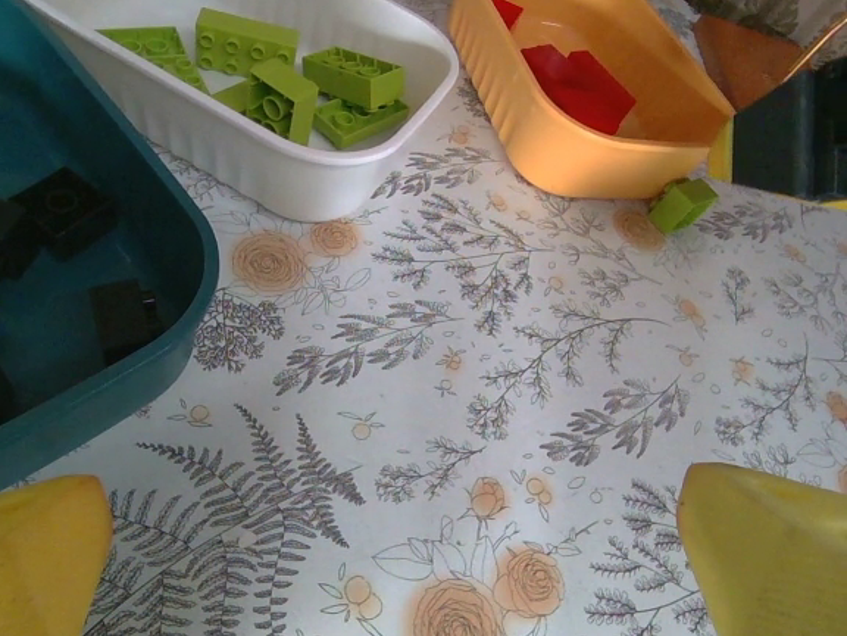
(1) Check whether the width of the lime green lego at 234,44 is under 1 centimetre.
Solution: no
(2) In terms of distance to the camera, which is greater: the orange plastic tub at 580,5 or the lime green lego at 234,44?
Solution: the orange plastic tub
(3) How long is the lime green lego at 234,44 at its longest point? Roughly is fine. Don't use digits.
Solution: six centimetres
